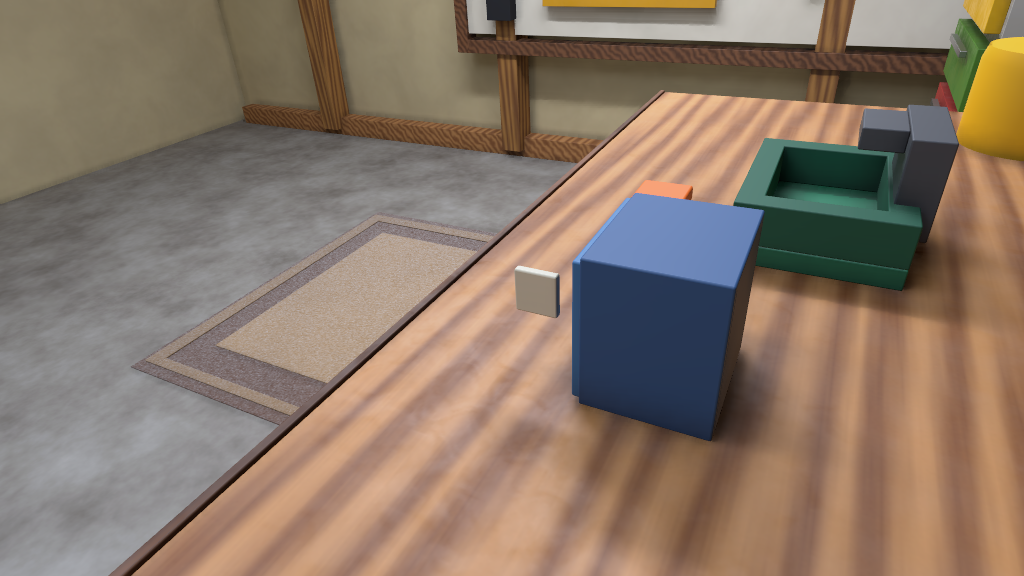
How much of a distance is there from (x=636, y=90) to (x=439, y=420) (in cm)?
315.7

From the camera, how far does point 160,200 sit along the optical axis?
3.394 meters

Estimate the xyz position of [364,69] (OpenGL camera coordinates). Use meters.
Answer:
(-0.981, 1.453, -4.097)

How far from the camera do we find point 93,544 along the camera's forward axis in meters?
1.483

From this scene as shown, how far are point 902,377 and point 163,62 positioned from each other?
475.6cm

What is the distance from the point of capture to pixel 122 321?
2.341 metres

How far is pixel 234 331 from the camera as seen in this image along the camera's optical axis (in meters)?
2.235

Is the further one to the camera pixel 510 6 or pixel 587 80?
pixel 587 80

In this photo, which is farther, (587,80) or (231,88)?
(231,88)

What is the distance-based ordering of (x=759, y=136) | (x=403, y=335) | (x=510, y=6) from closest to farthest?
(x=403, y=335) < (x=759, y=136) < (x=510, y=6)

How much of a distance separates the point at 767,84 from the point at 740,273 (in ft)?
9.878

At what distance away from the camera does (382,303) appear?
234.0cm

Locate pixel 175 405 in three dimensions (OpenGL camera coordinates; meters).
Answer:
(-1.042, -0.364, -1.907)

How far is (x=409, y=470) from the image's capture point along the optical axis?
466mm

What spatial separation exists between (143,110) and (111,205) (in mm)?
1042

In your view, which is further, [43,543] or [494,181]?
[494,181]

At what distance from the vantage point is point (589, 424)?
0.499 metres

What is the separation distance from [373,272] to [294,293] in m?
0.321

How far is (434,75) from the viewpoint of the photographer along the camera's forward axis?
3875 millimetres

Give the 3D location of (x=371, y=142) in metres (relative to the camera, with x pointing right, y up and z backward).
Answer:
(-0.939, 0.972, -4.115)

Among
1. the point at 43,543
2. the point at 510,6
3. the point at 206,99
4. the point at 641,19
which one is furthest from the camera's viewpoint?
the point at 206,99

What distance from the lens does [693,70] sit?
3.163m

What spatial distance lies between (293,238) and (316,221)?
0.630 feet
